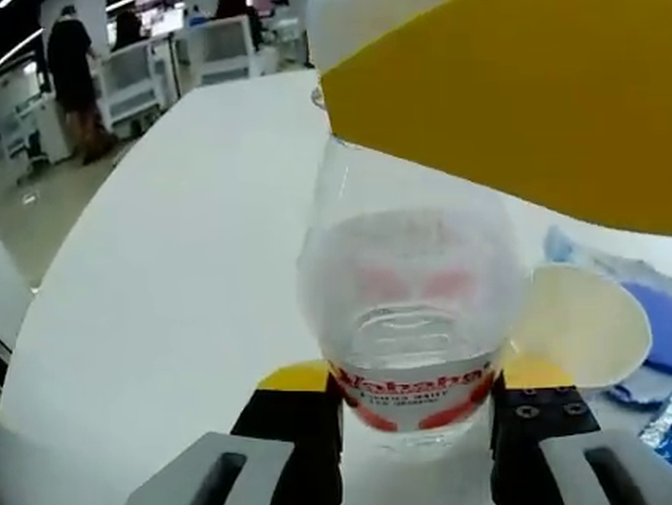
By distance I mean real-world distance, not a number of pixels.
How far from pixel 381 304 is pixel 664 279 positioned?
0.929ft

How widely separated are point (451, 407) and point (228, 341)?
178mm

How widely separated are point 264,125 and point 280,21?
2.80m

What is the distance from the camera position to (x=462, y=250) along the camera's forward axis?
70mm

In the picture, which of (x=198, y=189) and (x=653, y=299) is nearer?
(x=653, y=299)

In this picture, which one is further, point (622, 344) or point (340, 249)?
point (622, 344)

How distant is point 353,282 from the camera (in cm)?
7.6

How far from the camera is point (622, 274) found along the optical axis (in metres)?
0.20

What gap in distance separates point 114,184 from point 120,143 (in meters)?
2.89

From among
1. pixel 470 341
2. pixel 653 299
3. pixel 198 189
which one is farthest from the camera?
pixel 198 189

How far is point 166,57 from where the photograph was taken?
2.52 meters

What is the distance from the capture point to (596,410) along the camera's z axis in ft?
0.47

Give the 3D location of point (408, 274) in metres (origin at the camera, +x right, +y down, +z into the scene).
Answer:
(0.016, 0.005, 0.072)

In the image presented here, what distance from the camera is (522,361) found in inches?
3.51

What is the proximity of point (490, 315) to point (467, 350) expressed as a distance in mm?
10

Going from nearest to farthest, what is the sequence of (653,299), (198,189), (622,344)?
(622,344), (653,299), (198,189)

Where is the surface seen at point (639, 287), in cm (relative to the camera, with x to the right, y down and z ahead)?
(23.6, 3.6, 18.6)

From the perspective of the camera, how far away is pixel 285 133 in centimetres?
47.7

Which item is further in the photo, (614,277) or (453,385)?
(614,277)

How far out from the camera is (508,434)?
64 millimetres

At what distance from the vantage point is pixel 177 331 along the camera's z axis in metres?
0.23

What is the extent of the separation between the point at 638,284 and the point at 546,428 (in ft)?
0.76

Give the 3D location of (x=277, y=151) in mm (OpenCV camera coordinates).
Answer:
(-82, -133, 435)
